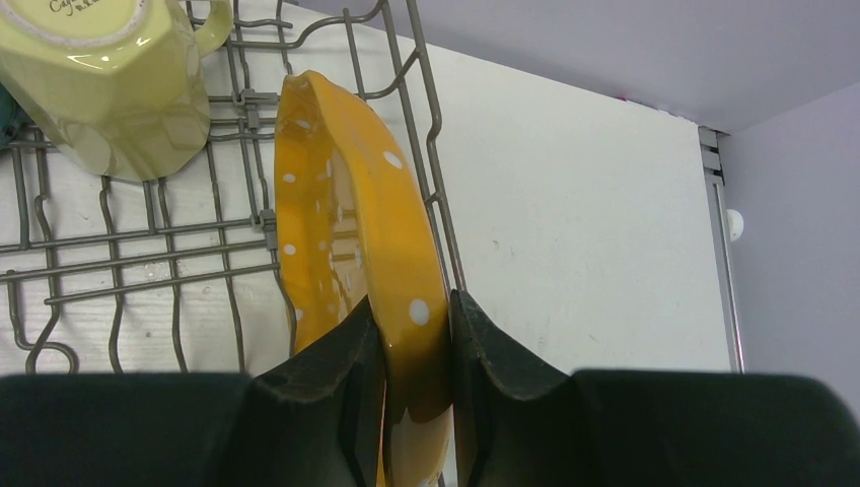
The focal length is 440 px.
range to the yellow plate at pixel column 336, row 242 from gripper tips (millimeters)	87
